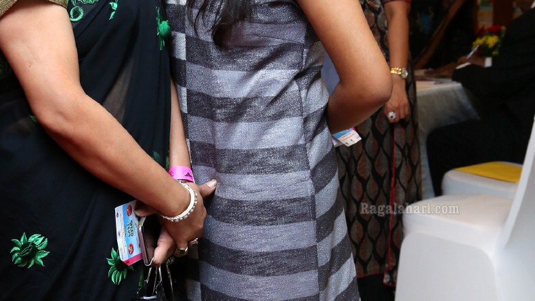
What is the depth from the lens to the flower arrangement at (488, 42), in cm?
417.6
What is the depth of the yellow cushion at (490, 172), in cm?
352.0
